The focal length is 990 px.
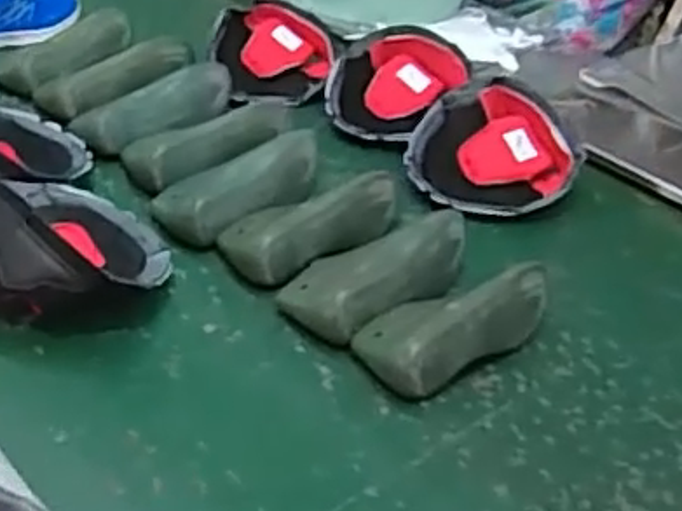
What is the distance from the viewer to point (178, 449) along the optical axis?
2.384 ft

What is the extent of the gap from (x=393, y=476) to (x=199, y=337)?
0.202m

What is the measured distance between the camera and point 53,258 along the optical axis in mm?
755

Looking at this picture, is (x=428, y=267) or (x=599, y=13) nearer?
(x=428, y=267)

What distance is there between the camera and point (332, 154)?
44.71 inches

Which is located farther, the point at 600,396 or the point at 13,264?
the point at 600,396

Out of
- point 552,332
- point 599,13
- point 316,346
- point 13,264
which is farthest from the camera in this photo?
point 599,13

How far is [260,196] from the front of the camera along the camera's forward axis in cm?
96.1

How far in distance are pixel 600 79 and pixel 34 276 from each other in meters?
0.851

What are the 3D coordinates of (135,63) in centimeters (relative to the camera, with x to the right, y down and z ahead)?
(-23.9, -22.3, 111.6)

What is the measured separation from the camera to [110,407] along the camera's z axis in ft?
2.429

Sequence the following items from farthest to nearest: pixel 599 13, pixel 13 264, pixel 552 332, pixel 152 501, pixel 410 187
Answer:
pixel 599 13 → pixel 410 187 → pixel 552 332 → pixel 13 264 → pixel 152 501

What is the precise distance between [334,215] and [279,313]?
0.112m

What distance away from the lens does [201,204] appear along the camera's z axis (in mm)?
924

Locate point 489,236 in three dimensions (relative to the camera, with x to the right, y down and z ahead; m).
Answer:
(0.149, -0.021, 1.058)

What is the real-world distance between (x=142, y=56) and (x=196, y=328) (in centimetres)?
41.9

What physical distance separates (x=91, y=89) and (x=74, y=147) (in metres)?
0.117

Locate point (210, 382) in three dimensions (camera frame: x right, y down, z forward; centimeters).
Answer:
(-10.6, 10.2, 79.4)

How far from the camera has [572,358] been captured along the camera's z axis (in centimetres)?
91.0

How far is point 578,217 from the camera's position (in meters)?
1.100

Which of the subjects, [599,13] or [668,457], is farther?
[599,13]

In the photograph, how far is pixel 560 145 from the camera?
43.62 inches

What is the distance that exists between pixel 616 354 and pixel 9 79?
713 millimetres
